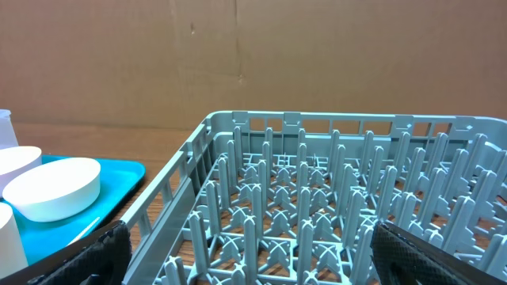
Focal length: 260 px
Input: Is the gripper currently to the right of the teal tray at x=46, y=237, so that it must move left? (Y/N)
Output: Y
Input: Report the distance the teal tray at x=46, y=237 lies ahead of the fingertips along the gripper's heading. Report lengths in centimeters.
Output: 18.2 cm
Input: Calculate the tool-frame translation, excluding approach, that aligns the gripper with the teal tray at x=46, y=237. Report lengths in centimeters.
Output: 27.5 cm left, 18.6 cm down
